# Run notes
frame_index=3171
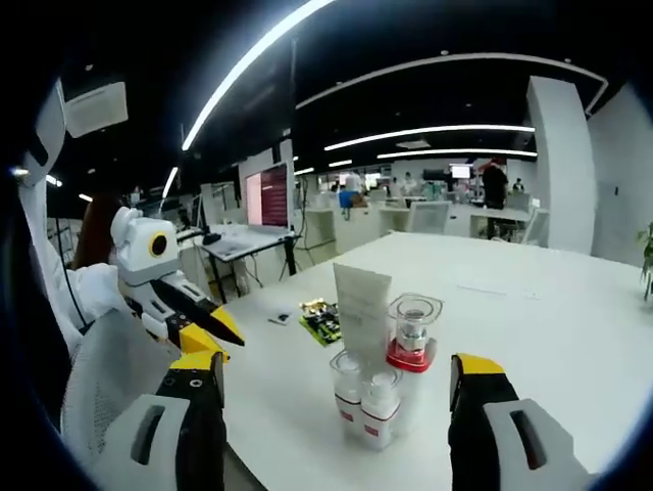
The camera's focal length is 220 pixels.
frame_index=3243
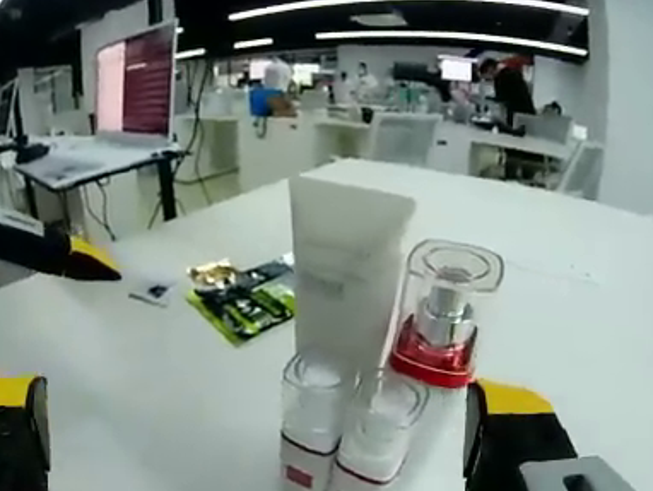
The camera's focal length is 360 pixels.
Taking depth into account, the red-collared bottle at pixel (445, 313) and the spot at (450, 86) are 518.8 cm apart.
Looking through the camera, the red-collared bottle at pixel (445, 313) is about 13.6 cm away.
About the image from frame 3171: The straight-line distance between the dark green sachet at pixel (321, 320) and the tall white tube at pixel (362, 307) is 28.2 cm.
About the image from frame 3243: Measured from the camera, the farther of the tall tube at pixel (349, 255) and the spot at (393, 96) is the spot at (393, 96).
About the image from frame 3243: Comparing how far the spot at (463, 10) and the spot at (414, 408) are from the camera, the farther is the spot at (463, 10).
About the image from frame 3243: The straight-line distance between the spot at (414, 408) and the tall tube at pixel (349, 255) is 6.9 cm.
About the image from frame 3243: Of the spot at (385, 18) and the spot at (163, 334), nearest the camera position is the spot at (163, 334).
